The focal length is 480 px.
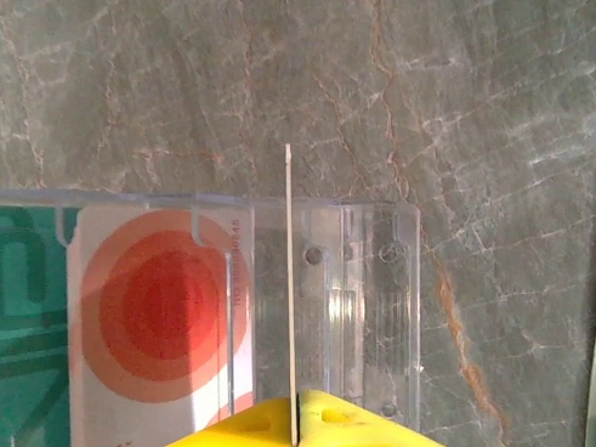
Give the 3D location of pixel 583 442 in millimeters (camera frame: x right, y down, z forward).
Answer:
(102, 78, 166)

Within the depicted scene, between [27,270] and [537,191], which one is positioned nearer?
[27,270]

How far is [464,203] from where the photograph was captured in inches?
7.07

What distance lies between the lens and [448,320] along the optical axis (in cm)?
18.0

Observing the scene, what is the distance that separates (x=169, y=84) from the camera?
8.52 inches

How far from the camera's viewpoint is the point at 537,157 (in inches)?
6.80

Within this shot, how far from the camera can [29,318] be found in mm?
118

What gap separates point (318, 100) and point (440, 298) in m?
0.092

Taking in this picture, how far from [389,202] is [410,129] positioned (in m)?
0.029

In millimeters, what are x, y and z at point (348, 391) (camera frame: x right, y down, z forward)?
(21, 68, 190)

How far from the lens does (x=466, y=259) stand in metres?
0.179

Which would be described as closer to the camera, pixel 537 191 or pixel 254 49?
pixel 537 191

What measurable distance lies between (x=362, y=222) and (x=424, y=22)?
8.0 cm

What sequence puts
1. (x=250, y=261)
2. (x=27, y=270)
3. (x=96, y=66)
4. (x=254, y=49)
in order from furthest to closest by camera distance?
(x=96, y=66) > (x=254, y=49) > (x=250, y=261) > (x=27, y=270)

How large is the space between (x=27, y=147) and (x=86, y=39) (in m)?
0.061

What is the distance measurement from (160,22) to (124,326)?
15.3cm

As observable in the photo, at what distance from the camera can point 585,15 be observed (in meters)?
0.169

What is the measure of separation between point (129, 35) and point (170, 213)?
0.430ft

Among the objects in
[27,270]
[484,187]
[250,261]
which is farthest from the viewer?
[484,187]

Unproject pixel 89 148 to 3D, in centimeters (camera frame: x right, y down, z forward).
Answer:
(-10.0, -3.6, 22.9)

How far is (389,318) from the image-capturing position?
0.612 ft

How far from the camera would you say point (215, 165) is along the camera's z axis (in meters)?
0.209

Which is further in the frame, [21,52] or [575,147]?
[21,52]
